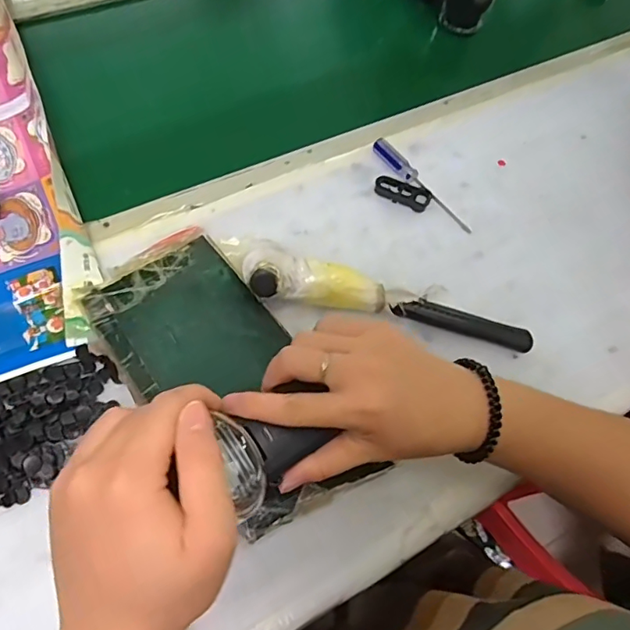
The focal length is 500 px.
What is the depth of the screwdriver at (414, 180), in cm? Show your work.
Opposite edges: (375, 140), (468, 233)
True size parallel to the image plane ≈ 11.9 cm
Apparent size = √((468 - 375)² + (233 - 140)²) = 132 px
Depth = focal length · true size / apparent size = 500 · 11.9 / 132 = 45.1 cm
